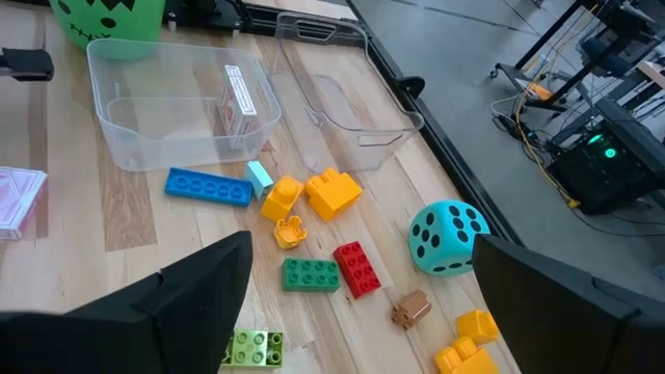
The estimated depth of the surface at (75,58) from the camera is 45.5 centimeters.
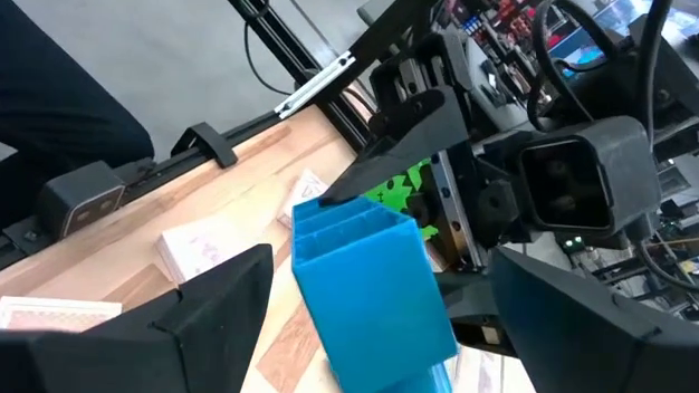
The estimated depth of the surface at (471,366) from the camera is 56.7 centimeters.
